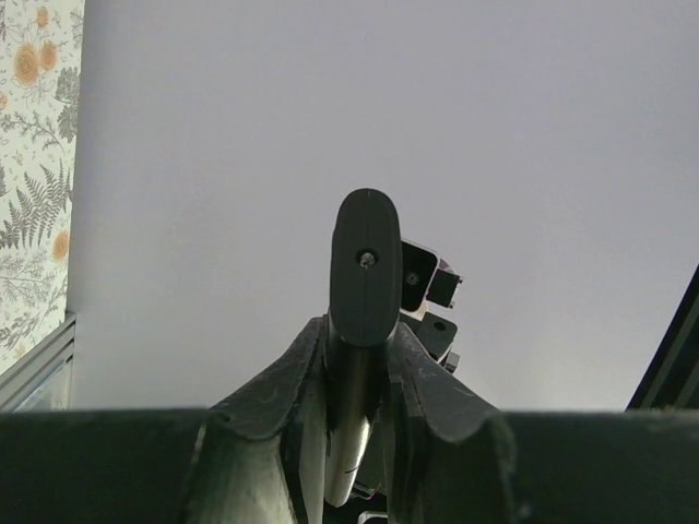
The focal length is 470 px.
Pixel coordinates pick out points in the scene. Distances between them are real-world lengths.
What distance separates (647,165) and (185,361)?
0.78 meters

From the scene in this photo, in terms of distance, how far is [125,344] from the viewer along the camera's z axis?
2.445 ft

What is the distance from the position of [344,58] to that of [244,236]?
0.942ft

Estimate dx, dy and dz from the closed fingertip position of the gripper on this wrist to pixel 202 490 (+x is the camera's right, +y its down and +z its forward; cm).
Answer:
(-1.5, -0.3, -11.4)

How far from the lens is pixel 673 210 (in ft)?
2.33

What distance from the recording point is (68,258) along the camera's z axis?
664 millimetres

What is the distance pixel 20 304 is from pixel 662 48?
90.3 centimetres

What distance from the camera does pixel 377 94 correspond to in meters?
0.65

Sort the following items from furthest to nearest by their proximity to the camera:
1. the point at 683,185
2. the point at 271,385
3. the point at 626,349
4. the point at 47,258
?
the point at 626,349, the point at 683,185, the point at 47,258, the point at 271,385

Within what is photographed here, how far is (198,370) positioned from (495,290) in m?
0.50

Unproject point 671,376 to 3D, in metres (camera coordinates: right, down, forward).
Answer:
(1.472, 0.522, 2.064)

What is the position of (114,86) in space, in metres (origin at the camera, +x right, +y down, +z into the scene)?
(-0.307, -0.229, 0.624)

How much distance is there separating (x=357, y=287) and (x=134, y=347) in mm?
745

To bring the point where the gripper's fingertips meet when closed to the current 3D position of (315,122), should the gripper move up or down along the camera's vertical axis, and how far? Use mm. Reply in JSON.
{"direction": "up", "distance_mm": 214}

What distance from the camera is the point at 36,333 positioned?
620 millimetres

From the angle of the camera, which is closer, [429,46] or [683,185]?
[429,46]

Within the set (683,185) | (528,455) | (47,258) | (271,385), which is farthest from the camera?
(683,185)

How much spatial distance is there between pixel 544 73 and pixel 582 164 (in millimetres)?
145

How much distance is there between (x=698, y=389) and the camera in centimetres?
193.9

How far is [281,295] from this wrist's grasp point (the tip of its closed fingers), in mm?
595

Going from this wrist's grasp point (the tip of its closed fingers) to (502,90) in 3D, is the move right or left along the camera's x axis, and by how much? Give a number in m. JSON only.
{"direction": "right", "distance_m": 0.212}

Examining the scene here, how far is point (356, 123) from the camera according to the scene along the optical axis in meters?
0.66

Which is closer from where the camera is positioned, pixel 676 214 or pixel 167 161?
pixel 167 161

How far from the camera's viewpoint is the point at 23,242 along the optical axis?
54.8 cm

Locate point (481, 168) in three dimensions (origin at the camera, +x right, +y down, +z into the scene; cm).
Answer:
(19.4, -13.7, 68.3)

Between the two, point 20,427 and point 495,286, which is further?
point 495,286

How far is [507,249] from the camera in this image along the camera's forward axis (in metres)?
0.72
